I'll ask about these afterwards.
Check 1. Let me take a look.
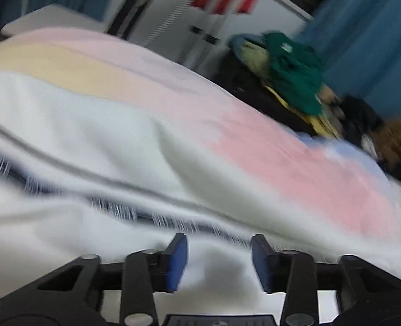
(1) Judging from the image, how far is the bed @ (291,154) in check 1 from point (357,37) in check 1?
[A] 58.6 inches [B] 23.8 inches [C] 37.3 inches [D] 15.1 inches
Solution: A
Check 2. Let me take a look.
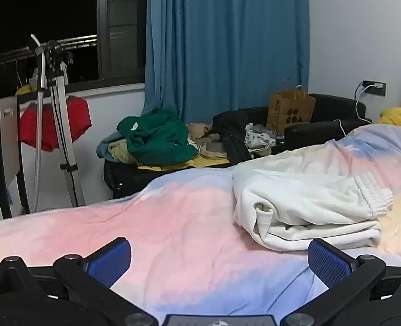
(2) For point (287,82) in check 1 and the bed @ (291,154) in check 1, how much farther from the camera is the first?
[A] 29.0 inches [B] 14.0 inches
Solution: A
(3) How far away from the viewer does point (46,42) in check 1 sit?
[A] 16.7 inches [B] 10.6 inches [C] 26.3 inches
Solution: B
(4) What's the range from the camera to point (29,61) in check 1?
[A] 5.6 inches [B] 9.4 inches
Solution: B
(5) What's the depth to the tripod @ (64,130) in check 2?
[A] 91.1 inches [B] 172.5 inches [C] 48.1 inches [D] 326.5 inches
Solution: C
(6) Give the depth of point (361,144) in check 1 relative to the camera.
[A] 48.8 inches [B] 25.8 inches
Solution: A
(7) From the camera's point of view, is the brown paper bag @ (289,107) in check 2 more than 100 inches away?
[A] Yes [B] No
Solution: B
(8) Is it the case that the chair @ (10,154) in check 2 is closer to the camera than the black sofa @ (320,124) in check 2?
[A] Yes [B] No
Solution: A
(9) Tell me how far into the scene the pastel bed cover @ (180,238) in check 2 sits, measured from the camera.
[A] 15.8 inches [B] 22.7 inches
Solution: B
